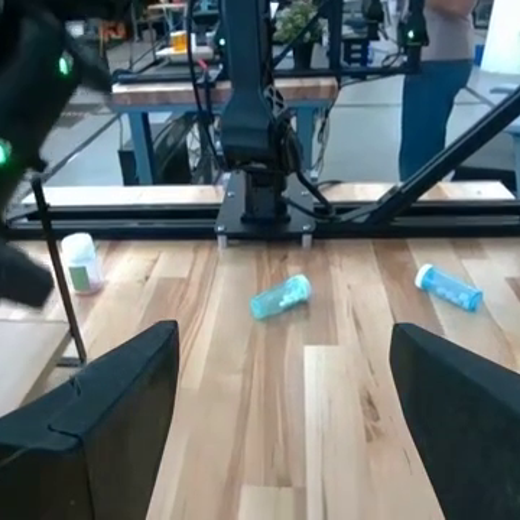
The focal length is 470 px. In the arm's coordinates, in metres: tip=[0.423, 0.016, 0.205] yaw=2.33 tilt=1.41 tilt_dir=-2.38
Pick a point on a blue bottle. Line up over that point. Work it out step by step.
Blue bottle: at (285, 295)
Spot straight below the gripper: below the image
Gap right in the image: about 0.013 m
Gap up in the image: about 0.312 m
Image right, in the arm's axes = (cos(yaw), sin(yaw)) = (cos(2.33), sin(2.33)) = (-0.688, 0.725)
Image up, in the arm's axes = (-sin(yaw), cos(yaw)) = (-0.725, -0.688)
Move = gap right * image right + gap up * image up = 0.013 * (-0.688, 0.725) + 0.312 * (-0.725, -0.688) = (-0.235, -0.205) m
Goal = tip + move = (0.423, 0.016) + (-0.235, -0.205) = (0.188, -0.189) m
Distance to move = sqrt((-0.235)^2 + (-0.205)^2) = 0.312 m
Lined up to begin with (within 0.02 m)? 0.312 >= 0.02, so no
